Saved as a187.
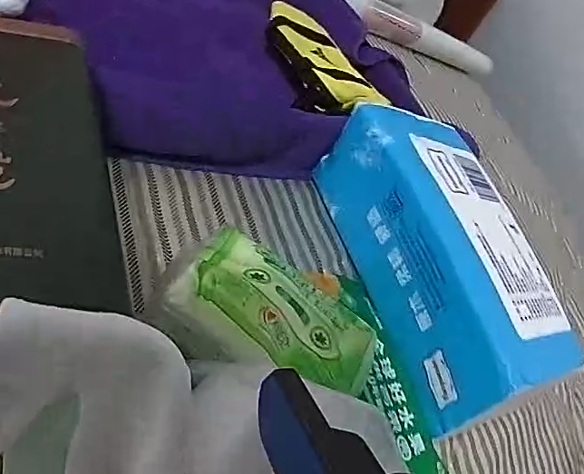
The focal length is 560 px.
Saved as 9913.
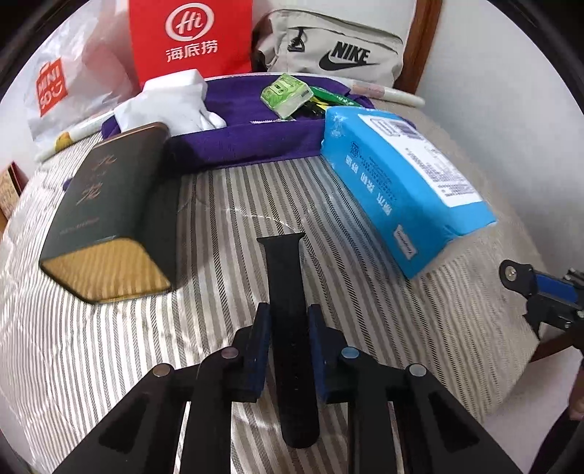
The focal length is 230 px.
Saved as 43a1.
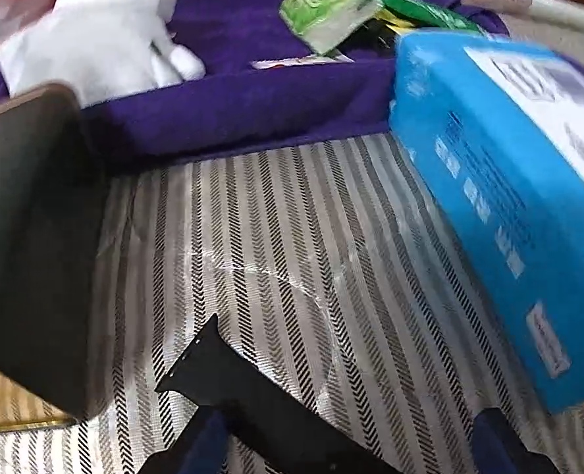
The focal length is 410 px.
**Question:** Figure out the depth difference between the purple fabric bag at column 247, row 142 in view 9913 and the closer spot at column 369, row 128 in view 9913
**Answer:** 1.2 in

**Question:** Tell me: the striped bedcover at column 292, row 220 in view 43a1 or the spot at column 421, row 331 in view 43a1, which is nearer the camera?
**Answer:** the spot at column 421, row 331 in view 43a1

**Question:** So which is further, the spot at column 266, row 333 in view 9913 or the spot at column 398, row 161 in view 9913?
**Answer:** the spot at column 398, row 161 in view 9913

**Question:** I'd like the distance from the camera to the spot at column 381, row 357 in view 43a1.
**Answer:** 5.1 in

